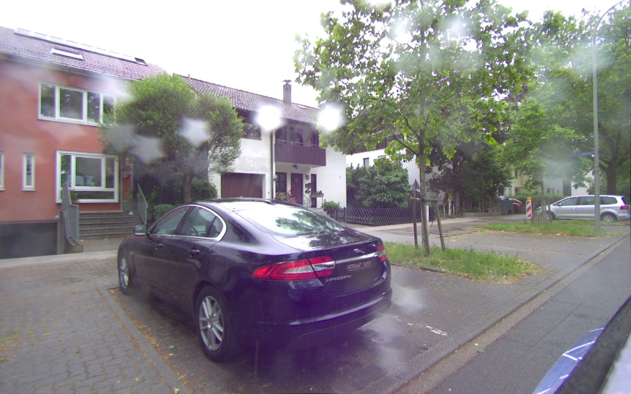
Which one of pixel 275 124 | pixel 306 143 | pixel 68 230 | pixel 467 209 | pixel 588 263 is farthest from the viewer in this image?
pixel 467 209

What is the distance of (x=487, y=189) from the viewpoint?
89.7 feet

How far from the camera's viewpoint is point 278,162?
58.9 ft

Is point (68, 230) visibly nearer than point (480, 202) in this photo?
Yes

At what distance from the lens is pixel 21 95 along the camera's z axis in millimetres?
12782

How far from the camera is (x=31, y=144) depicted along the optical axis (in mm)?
12935

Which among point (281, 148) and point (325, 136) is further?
point (281, 148)

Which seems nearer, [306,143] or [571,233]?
[571,233]

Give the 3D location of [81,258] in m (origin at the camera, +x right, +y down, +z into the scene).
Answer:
(-5.32, 1.45, 7.57)

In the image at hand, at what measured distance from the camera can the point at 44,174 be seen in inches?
518

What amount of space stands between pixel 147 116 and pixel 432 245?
9.47 m

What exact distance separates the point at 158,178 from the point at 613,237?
58.0ft

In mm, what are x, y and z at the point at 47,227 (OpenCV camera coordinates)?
(-10887, 1346, 13473)

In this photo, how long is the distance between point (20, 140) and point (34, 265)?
8.77 meters

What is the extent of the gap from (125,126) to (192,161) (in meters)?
2.70

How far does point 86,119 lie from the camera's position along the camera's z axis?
1420cm

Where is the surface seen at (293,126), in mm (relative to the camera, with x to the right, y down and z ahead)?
(-1075, -3939, 19913)

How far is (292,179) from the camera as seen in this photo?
19.9 metres

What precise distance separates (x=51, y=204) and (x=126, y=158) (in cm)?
470

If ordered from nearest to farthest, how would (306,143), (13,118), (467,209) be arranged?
(13,118)
(306,143)
(467,209)

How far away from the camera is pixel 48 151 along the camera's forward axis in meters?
13.3

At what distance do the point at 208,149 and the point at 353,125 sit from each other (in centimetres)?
853

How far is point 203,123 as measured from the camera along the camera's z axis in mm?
11774
